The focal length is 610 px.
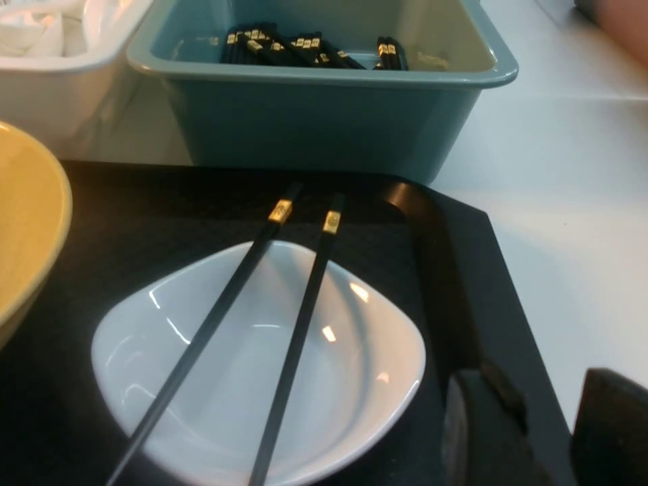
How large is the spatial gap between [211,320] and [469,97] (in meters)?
0.206

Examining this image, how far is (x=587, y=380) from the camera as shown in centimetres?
10.7

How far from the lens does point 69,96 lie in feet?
1.227

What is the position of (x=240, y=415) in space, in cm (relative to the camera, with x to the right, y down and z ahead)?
(-3.8, 7.8, 27.4)

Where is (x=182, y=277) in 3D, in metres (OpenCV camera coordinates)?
(-0.071, 0.017, 0.303)

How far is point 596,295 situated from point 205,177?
25.5 cm

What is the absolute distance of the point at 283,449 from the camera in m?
0.262

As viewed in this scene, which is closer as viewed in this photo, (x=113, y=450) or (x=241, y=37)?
(x=113, y=450)

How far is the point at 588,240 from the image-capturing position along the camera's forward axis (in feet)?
1.312

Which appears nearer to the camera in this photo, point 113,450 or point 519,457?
point 519,457

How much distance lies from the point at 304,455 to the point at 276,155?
0.216 metres

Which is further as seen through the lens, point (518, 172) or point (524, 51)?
point (524, 51)

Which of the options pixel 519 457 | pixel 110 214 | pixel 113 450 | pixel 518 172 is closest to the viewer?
pixel 519 457

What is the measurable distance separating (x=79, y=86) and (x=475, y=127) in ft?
1.014

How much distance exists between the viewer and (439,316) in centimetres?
32.2

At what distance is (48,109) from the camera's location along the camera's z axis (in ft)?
1.249

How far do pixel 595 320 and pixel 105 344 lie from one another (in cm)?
25.8

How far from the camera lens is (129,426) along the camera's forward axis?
0.243 meters

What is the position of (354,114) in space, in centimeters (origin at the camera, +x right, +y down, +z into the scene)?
(1.8, -7.9, 37.8)

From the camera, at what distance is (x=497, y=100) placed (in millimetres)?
554

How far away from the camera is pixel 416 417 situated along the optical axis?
283mm

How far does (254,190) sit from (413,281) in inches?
5.06

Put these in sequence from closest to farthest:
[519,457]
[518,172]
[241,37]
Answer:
[519,457], [518,172], [241,37]
